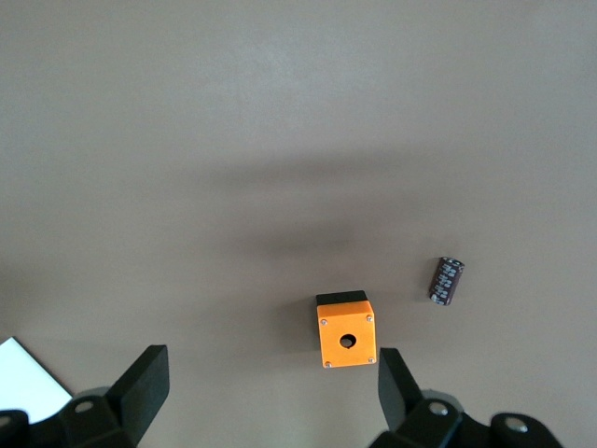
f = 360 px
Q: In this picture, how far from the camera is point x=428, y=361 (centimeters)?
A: 55.7 centimetres
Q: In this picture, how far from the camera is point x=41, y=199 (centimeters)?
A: 47.3 centimetres
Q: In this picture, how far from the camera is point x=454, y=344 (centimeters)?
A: 54.8 centimetres
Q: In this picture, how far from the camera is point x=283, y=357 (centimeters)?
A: 55.1 centimetres
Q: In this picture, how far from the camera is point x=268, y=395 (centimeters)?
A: 57.2 centimetres
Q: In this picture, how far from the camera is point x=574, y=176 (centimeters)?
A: 47.4 centimetres
